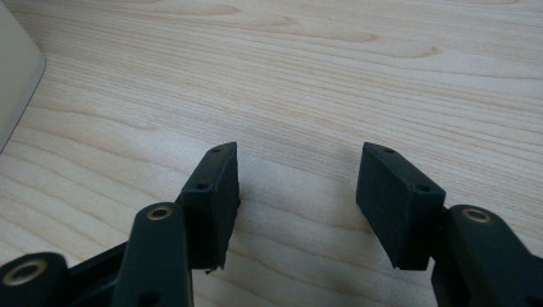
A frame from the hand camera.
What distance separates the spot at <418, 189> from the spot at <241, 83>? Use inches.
3.9
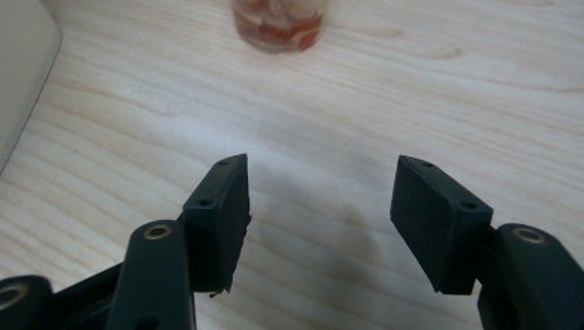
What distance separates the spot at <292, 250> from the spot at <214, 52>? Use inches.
4.2
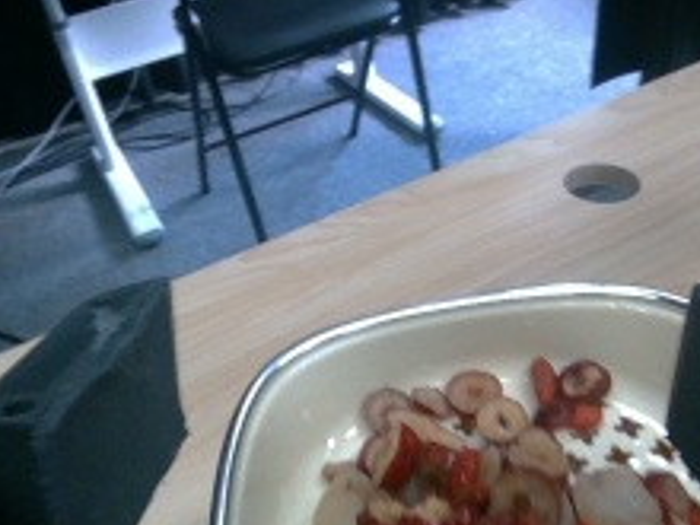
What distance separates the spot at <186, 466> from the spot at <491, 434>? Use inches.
7.5
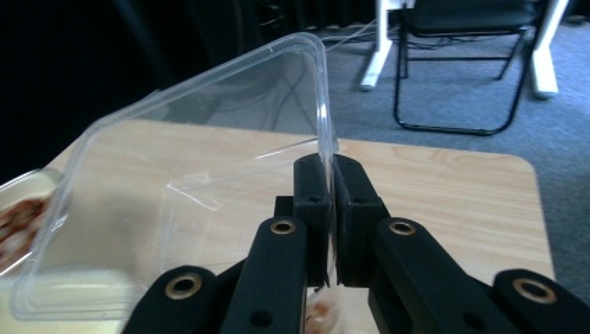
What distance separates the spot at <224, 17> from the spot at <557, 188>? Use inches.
57.4
